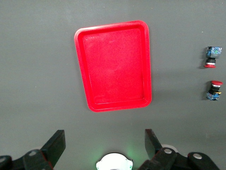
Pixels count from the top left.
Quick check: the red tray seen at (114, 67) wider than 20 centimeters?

yes

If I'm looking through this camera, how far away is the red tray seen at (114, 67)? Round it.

54 centimeters

